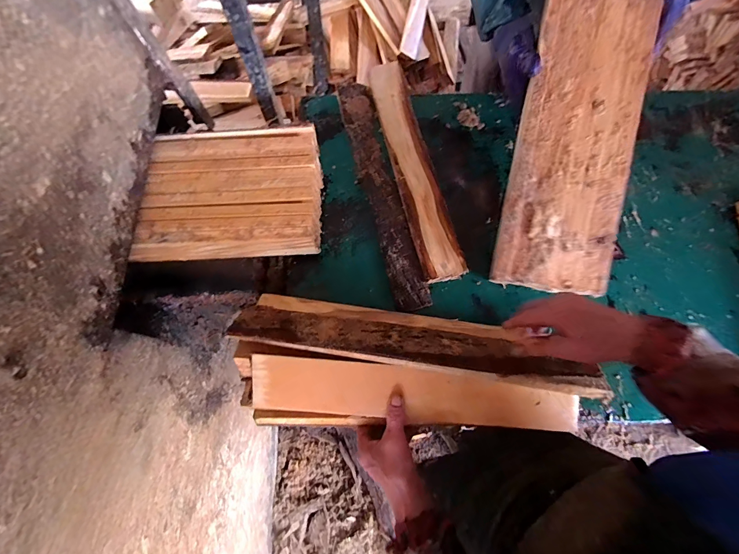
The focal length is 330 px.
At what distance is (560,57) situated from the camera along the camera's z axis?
1.628 feet

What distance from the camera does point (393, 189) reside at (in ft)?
2.10

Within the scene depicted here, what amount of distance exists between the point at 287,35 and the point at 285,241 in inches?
48.88

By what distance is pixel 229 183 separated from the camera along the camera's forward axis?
54.2 cm

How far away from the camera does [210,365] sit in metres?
0.71

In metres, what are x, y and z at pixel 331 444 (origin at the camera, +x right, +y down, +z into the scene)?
(-0.137, 0.610, 1.212)

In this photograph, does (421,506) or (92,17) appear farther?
(92,17)

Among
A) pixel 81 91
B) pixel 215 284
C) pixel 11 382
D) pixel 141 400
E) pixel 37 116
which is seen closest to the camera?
pixel 11 382

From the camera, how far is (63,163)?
38.6 cm

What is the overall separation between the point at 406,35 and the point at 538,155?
113.7cm

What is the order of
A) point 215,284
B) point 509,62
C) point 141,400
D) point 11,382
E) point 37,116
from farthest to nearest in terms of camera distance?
point 215,284 > point 509,62 > point 141,400 > point 37,116 > point 11,382

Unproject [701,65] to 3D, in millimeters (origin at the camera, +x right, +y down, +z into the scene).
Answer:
(1207, -769, 1213)

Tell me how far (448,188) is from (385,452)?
47.1 centimetres

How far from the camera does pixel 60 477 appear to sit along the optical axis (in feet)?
1.20

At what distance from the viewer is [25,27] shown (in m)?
0.35

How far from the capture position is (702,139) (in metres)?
0.67

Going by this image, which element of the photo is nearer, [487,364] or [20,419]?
[20,419]

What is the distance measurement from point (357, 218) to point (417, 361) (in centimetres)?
28.9

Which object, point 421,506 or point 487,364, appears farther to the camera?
point 487,364

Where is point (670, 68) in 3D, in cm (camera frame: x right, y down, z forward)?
(118.8, -82.5, 131.6)

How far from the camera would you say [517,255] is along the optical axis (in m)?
0.51

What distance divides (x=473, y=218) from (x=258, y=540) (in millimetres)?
1042

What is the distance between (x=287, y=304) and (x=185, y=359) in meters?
0.25
